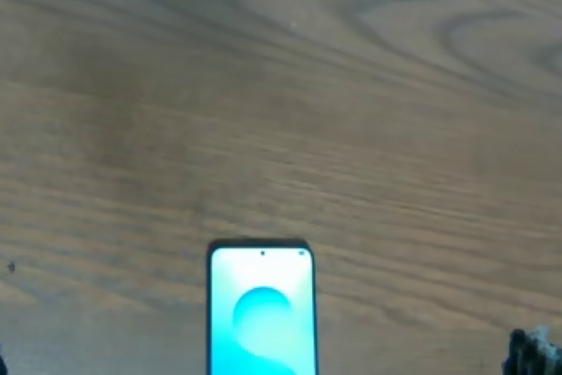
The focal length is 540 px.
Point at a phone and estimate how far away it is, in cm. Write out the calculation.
Location: (263, 374)
Edge pixels: (207, 356), (316, 356)
Apparent size = 316 − 207 = 109 px
Physical size ≈ 7.3 cm
Depth = focal length × physical size ÷ apparent size = 540 × 7.3 ÷ 109 = 36.2 cm
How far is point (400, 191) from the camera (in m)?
0.42
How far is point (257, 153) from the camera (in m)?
0.39
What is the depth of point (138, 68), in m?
0.38
